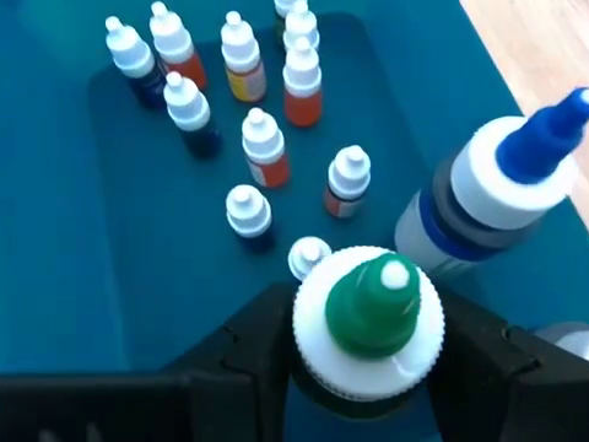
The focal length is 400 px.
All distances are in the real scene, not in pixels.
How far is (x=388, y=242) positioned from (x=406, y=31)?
0.347 ft

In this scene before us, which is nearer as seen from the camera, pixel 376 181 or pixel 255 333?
pixel 255 333

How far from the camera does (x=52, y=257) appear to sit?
163 mm

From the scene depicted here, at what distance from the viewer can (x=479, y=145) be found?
10.3cm

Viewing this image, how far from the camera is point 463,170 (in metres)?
0.106

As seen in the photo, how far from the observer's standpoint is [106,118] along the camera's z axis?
0.753 ft

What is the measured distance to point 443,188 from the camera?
0.381 ft

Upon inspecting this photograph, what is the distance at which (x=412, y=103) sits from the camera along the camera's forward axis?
20.7 centimetres

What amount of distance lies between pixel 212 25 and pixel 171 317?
0.526 feet

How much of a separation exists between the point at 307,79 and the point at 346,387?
149 mm

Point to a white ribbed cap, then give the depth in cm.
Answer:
(330, 357), 7.3 cm

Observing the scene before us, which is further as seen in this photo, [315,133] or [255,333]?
[315,133]

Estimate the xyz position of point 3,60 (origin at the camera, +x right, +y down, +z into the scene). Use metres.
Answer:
(-0.126, -0.069, 0.177)

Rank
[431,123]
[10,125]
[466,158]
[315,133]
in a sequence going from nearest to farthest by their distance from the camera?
1. [466,158]
2. [10,125]
3. [431,123]
4. [315,133]

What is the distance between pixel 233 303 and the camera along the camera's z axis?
189mm

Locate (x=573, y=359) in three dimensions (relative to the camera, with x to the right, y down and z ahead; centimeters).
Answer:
(4.4, 2.2, 6.0)

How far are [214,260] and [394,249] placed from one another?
8.8 centimetres

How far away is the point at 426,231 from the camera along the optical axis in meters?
0.128

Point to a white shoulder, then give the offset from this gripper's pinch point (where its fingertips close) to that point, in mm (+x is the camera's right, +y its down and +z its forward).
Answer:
(496, 184), offset (36, -28, -9)
